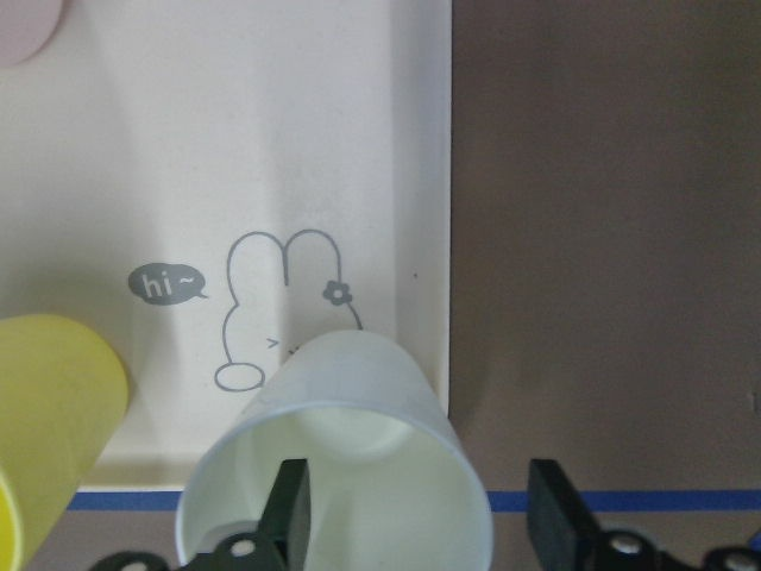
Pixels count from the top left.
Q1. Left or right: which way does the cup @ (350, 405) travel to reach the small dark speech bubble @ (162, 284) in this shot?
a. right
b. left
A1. b

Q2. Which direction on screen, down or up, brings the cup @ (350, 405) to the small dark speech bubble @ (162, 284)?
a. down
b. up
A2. b

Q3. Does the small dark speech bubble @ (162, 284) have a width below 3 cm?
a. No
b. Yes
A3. b

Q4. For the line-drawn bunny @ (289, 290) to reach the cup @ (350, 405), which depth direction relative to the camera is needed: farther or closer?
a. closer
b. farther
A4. a

